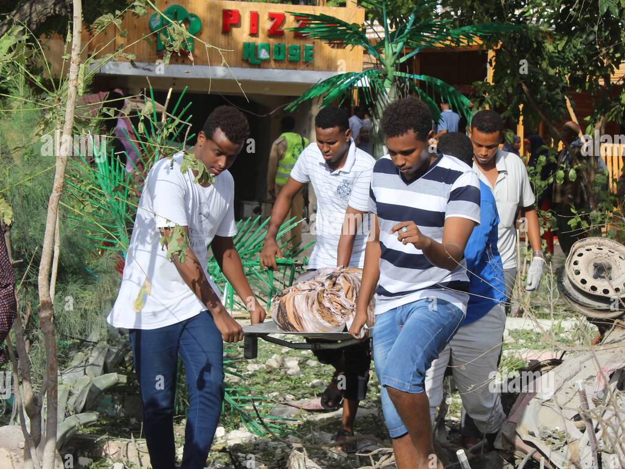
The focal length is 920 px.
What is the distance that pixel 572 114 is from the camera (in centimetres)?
1216

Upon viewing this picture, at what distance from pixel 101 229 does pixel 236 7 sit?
10407 mm

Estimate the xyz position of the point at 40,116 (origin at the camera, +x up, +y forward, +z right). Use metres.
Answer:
(0.69, 5.45, -1.59)

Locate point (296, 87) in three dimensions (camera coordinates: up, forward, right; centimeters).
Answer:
(256, 1612, -27)

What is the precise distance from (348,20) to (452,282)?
12093 millimetres

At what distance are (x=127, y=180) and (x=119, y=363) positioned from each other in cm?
114

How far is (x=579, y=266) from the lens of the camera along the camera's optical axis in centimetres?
512

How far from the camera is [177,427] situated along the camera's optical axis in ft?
18.4

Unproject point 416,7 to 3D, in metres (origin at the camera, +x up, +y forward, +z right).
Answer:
(2.29, 9.29, 1.05)

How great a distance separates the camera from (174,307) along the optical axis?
403 centimetres

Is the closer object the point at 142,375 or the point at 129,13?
the point at 142,375

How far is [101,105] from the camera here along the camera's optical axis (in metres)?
4.29

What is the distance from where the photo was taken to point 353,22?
15.8 m

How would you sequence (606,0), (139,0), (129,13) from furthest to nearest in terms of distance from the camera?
1. (129,13)
2. (606,0)
3. (139,0)

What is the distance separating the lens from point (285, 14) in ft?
49.4

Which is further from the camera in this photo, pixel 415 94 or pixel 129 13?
pixel 129 13

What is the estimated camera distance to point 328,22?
30.8 ft

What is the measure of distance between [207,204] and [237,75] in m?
11.3

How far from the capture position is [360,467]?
4.90 m

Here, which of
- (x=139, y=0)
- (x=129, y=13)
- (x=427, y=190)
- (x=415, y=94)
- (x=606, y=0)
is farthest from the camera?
(x=129, y=13)

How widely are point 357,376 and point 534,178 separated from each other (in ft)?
17.5

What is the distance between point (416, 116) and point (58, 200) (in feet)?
5.34
